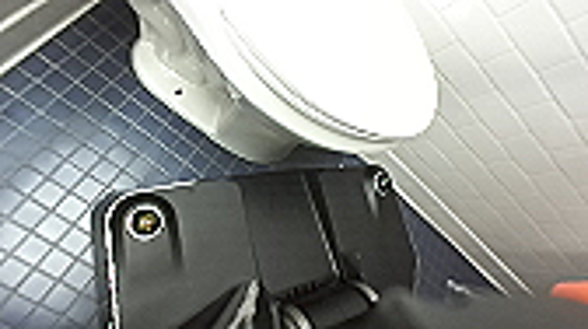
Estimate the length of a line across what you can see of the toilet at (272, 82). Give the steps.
True size ~ 69.6 cm
Edges: (145, 82), (435, 82)
Size in the image = 435 - 145 = 290 px
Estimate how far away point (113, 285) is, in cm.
45.1
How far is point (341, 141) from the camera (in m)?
0.56
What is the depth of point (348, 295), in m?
0.55
